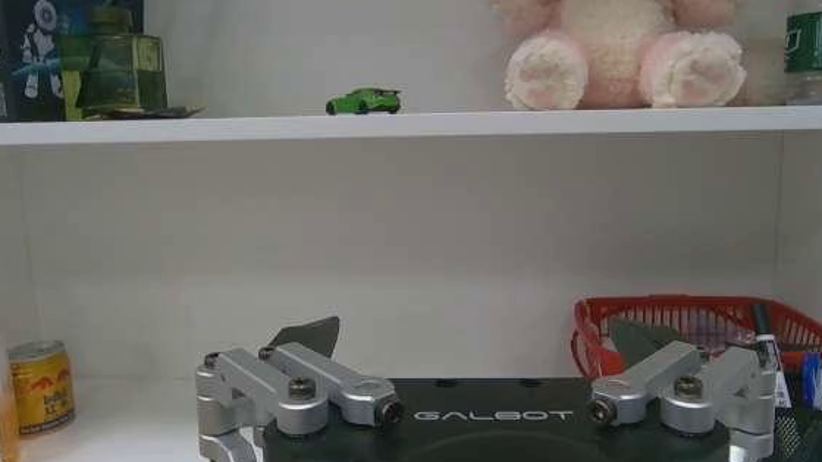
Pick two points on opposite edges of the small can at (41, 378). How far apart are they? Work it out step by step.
Real size ~ 9.7 cm
Edge pixels: (37, 343), (49, 430)
Size in the image = sqrt((49 - 37)**2 + (430 - 343)**2) = 88 px
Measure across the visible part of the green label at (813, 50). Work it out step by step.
Real size ~ 5.2 cm
Edge pixels: (813, 13), (813, 71)
Size in the image = 71 - 13 = 58 px
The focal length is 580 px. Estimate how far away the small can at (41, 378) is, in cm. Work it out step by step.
Depth = focal length * real size / size in the image = 580 * 9.7 / 88 = 63.9 cm
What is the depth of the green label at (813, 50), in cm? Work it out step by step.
Depth = focal length * real size / size in the image = 580 * 5.2 / 58 = 52.0 cm
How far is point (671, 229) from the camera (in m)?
0.702
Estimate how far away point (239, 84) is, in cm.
71.0
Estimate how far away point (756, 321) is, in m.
0.525
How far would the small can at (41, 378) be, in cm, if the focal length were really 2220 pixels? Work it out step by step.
Depth = focal length * real size / size in the image = 2220 * 9.7 / 88 = 244.7 cm
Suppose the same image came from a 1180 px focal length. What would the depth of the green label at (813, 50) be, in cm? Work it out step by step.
Depth = focal length * real size / size in the image = 1180 * 5.2 / 58 = 105.8 cm
